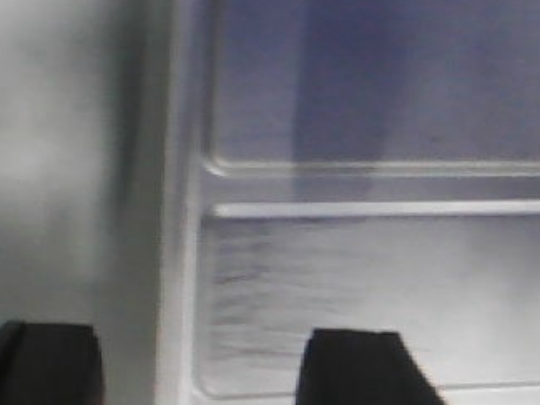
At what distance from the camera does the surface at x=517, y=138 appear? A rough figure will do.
About 16 cm.
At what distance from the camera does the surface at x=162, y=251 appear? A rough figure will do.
About 15 cm.
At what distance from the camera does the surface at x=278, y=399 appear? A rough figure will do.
About 16 cm.
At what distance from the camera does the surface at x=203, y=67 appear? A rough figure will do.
About 15 cm.
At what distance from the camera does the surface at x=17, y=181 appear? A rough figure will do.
About 15 cm.
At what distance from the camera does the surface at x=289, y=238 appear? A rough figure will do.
About 16 cm.
